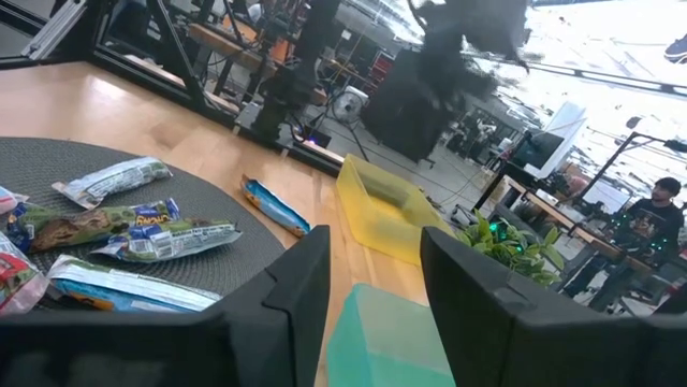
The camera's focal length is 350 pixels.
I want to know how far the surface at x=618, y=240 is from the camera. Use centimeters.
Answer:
roughly 289.3 cm
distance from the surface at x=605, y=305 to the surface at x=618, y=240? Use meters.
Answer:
roughly 0.614 m
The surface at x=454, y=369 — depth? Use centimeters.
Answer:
roughly 8.3 cm
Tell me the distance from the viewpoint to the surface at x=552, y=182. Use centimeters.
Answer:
roughly 349.8 cm
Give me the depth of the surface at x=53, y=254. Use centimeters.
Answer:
roughly 26.3 cm
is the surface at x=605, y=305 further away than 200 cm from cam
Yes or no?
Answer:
yes
